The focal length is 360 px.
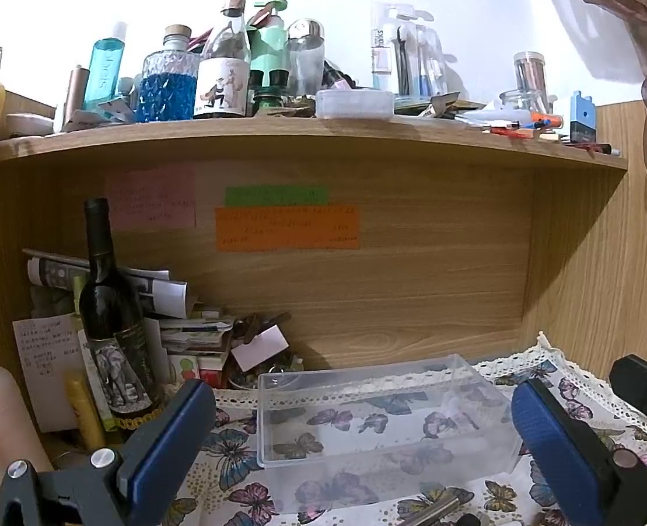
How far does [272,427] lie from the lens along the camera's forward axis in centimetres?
40.3

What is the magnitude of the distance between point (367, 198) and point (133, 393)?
0.393 metres

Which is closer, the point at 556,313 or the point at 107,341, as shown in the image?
the point at 107,341

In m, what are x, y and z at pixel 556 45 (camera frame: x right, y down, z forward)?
(0.407, -0.408, 0.462)

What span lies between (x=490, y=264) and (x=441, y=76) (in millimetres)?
317

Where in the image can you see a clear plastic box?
(385, 417)

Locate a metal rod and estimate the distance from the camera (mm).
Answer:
[414, 525], 240 mm

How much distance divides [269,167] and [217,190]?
0.079 m

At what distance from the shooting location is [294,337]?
53.1cm

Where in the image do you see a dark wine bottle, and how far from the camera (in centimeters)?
(116, 323), 30.5 centimeters

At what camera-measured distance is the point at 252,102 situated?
0.323 meters

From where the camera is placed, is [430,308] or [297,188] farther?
[430,308]

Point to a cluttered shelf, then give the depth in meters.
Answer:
(306, 136), 0.290 meters

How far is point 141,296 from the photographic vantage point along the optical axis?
14.43 inches

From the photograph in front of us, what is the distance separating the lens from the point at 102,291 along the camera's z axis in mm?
305

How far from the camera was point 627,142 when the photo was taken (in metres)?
0.320

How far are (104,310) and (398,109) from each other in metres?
0.340

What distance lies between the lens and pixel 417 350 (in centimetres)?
56.5

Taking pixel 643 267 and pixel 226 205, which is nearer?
pixel 643 267

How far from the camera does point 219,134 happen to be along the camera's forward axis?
265 mm

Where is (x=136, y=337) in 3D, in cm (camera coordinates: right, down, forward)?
(-19.0, 7.2, 32.0)
